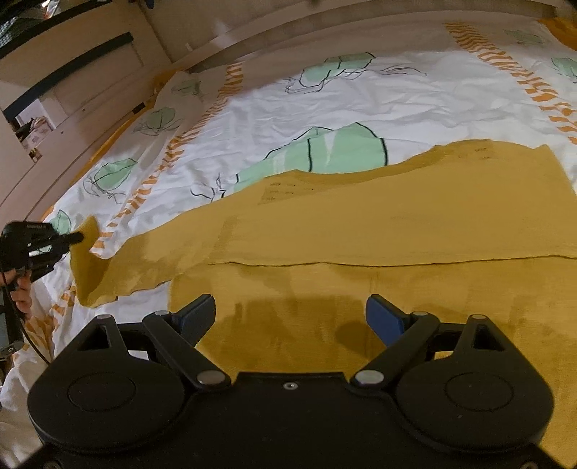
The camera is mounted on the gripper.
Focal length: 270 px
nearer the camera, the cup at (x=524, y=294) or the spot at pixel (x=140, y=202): cup not found
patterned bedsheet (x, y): (x=325, y=97)
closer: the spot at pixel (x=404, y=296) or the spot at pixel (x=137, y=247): spot at pixel (x=404, y=296)
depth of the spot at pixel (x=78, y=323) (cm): 32
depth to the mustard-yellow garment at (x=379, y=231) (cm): 22
